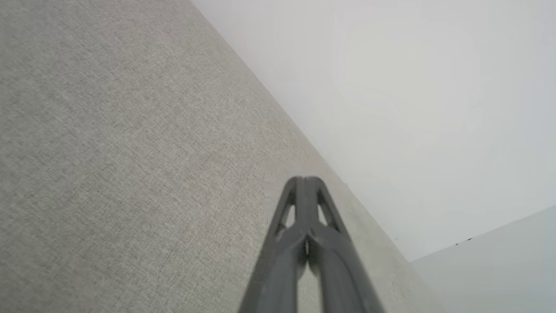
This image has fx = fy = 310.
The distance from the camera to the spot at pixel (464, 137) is 657 millimeters.
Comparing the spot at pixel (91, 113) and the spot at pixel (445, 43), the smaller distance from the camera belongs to the spot at pixel (91, 113).
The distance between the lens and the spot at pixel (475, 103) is 608 millimeters.
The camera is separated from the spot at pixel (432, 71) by 588 millimeters.
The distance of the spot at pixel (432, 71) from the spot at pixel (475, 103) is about 121 millimeters.
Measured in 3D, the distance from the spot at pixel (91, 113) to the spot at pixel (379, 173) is 649 millimeters.
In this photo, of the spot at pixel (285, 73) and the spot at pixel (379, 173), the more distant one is the spot at pixel (379, 173).
